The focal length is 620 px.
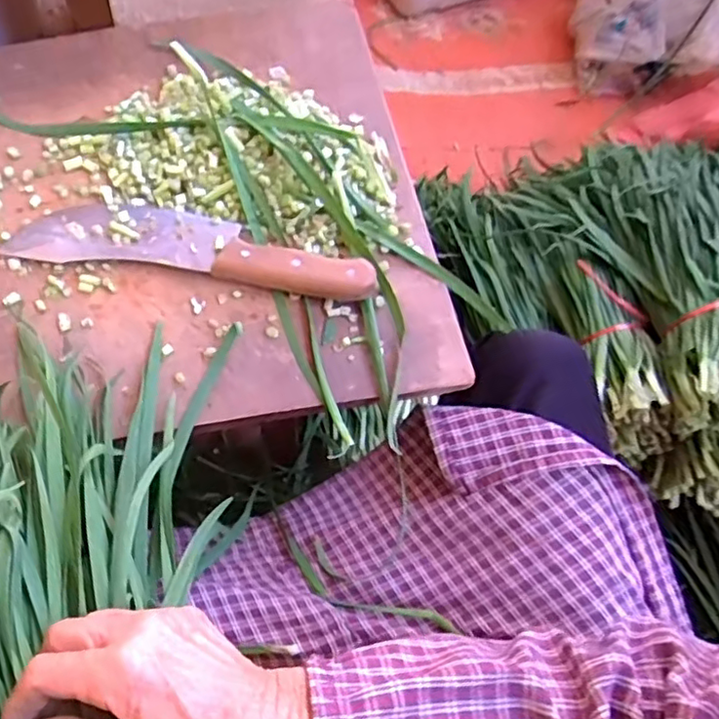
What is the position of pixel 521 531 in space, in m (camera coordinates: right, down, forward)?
(0.108, 0.121, 0.437)

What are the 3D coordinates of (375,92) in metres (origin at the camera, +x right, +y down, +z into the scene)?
(0.007, -0.232, 0.586)

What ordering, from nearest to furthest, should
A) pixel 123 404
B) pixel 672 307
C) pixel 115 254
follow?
1. pixel 123 404
2. pixel 115 254
3. pixel 672 307

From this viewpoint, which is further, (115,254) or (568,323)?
(568,323)

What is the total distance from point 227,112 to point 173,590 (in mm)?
393

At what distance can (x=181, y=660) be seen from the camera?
258mm

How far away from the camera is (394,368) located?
0.46 meters

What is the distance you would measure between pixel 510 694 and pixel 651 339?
0.49 meters

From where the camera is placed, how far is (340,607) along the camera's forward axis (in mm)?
443

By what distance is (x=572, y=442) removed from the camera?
0.45 m

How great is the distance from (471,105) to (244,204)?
78.0 cm

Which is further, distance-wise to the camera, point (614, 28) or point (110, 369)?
point (614, 28)

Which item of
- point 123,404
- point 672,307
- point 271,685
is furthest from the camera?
point 672,307

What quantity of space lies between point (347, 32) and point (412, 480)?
1.399 feet

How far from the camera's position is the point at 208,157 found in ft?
1.70

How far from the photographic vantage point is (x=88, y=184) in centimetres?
51.6

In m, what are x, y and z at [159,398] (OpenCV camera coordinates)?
(-0.146, 0.029, 0.427)

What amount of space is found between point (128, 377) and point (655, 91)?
3.442 ft

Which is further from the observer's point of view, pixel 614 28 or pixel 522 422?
pixel 614 28

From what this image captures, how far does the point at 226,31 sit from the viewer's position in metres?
0.61

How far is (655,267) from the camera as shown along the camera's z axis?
0.73 m

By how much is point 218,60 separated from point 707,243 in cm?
52.3

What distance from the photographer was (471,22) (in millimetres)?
1263
